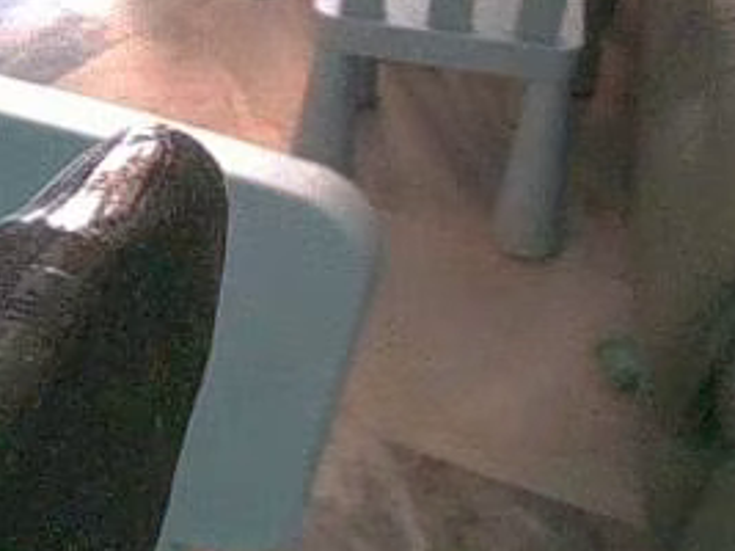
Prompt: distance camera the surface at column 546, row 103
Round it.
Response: 1.21 m

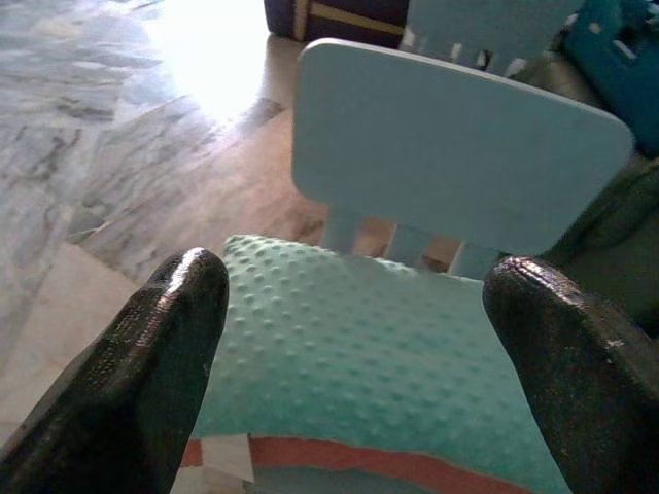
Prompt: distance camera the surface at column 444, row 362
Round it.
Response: 0.41 m

